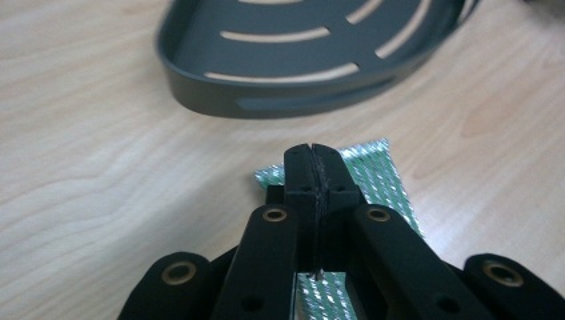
How far is the tray located at column 299, row 100 to point column 513, row 227, in mm? Number only.
=> 173
Which object lies further away from the lens, point column 273, row 50 or the packet located at column 379, row 180?
=> point column 273, row 50
Of point column 107, row 206 and point column 231, row 70, which sits deeper in the scene?
=> point column 231, row 70
Work out how far the tray located at column 299, row 100 is from the camera's viewpoint. Measure in mm. Number only.
=> 193
What's the depth to point column 509, row 300, in mm? Number only.
=> 51
Compare the depth of point column 513, row 227 and point column 229, row 244. Which is farther?
=> point column 513, row 227
Point column 88, row 302 — depth, in mm? Number only.
=> 151
